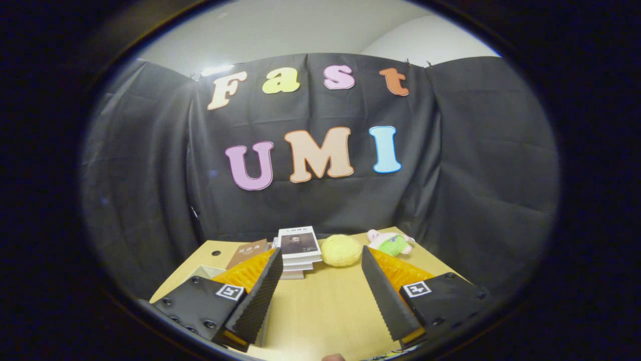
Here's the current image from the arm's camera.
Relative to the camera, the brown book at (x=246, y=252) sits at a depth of 63.6 cm.
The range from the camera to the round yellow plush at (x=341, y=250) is 58.5 cm.
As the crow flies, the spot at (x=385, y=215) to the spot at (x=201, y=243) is 131.8 cm.
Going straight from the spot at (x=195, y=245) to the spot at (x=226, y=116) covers 103.9 cm.
